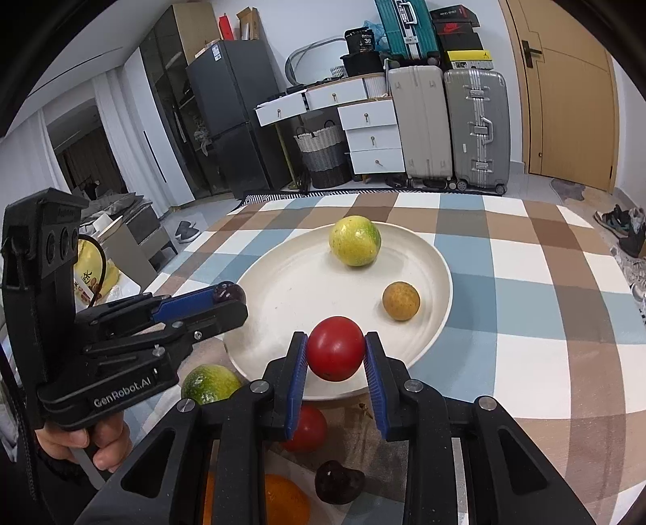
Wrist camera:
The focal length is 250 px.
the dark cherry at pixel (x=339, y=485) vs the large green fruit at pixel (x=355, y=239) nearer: dark cherry
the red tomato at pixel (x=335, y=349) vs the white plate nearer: red tomato
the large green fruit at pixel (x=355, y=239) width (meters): 0.049
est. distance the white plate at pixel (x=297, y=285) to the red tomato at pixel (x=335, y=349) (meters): 0.152
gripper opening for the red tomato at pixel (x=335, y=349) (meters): 0.026
